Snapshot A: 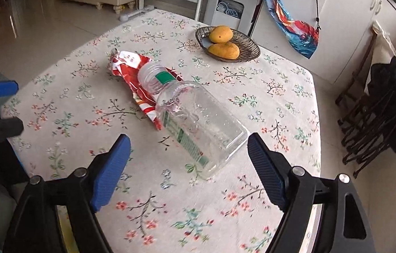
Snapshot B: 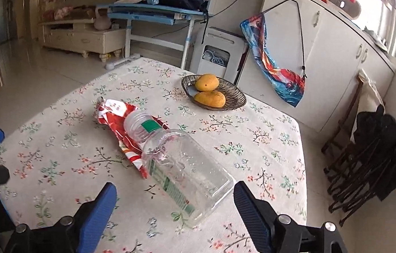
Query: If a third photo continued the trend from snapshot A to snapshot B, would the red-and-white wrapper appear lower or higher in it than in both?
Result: lower
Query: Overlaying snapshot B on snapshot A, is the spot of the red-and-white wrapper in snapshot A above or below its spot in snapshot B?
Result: above
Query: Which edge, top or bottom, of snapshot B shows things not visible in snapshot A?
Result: top
